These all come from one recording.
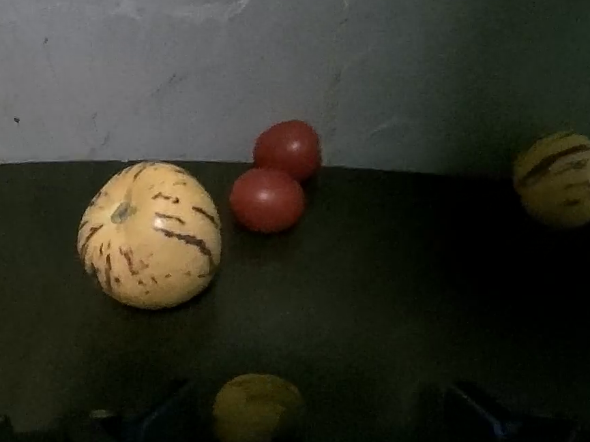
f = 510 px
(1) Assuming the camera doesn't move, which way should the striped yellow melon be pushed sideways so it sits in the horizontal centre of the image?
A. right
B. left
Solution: A. right
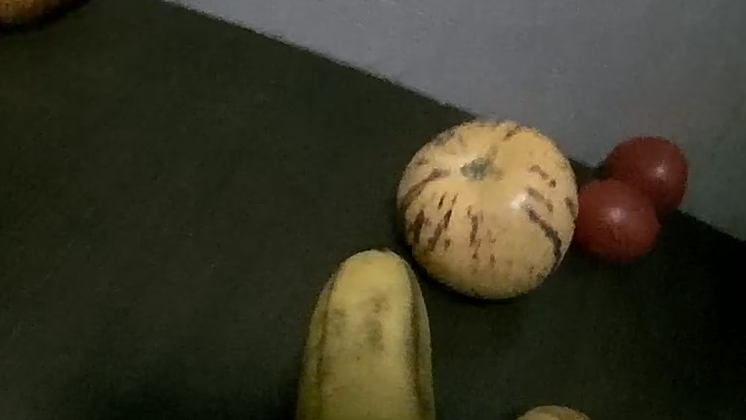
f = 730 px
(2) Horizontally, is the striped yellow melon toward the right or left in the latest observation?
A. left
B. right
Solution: B. right
